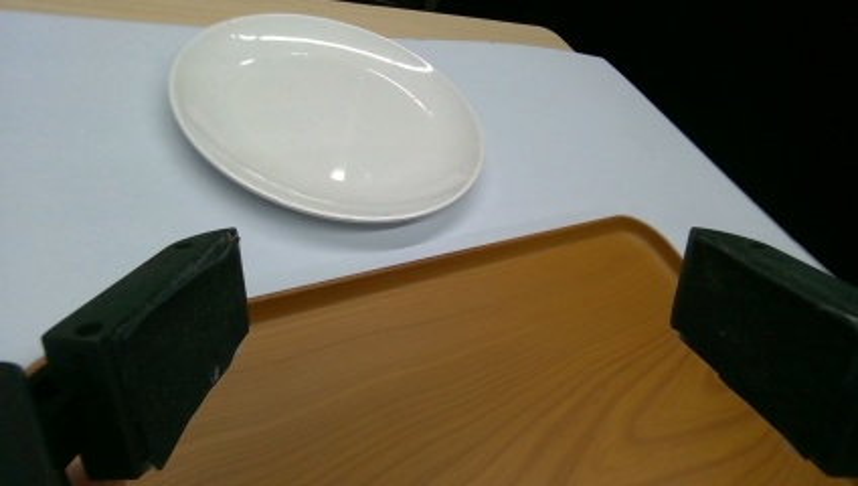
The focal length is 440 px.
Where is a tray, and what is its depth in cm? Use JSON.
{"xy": [486, 365], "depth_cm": 22.0}
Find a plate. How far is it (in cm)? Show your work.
Pixel: (324, 112)
Endpoints: (171, 72), (479, 164)
Apparent size = sqrt((479 - 171)^2 + (164 - 72)^2) = 321 px
Real size: about 19.4 cm
Distance from the camera = focal length * real size / apparent size = 440 * 19.4 / 321 = 26.6 cm
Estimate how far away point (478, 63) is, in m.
0.411
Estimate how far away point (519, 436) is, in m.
0.203
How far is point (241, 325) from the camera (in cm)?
8.8
